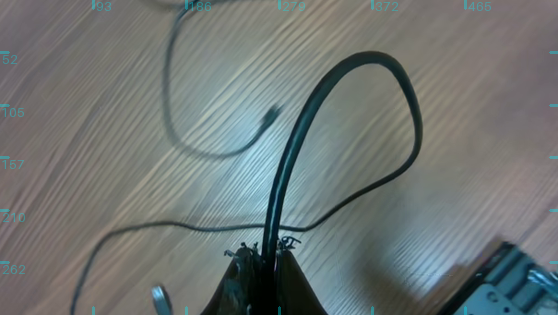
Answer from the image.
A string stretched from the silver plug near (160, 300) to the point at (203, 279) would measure 61 mm.
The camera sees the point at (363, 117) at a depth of 361 mm.
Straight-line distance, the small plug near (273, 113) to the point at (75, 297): 349 mm.
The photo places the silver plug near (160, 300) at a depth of 371 mm.
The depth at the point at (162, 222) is 375 mm.
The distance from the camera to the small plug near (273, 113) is 368 mm.
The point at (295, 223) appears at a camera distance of 362 mm.
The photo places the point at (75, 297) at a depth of 379 mm.
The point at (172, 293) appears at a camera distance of 370 mm.
